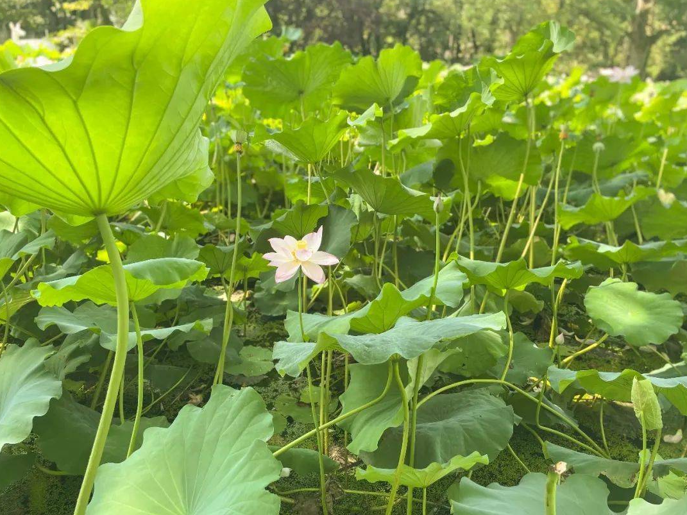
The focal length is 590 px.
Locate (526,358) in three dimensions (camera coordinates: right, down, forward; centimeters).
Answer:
(34, 19, 111)

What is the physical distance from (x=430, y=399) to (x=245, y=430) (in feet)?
1.24

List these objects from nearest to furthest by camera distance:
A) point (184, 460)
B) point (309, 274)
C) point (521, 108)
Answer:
1. point (184, 460)
2. point (309, 274)
3. point (521, 108)

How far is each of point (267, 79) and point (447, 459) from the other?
49.2 inches

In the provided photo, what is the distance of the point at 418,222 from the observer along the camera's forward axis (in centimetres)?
165

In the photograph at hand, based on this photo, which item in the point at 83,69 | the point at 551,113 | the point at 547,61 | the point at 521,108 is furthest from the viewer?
the point at 551,113

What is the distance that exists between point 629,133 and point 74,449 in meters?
2.53

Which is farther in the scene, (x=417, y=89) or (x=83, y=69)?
(x=417, y=89)

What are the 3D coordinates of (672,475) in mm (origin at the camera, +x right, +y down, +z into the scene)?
(448, 297, 803)

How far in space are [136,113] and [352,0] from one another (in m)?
12.3

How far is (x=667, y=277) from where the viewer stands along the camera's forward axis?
1.45m

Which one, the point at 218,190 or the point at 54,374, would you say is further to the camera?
the point at 218,190

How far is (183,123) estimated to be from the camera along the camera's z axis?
625 mm

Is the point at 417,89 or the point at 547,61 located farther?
the point at 417,89

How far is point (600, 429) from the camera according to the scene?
112cm

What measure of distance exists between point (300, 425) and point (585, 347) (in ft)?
2.45

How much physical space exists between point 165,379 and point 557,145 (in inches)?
52.5

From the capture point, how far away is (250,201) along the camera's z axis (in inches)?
82.3

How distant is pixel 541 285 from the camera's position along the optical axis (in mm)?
1408

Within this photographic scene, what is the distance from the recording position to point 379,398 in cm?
79

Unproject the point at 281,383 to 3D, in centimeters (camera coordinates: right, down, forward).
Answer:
(-13, 27, 124)

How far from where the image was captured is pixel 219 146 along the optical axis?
204cm

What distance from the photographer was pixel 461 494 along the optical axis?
2.28 feet
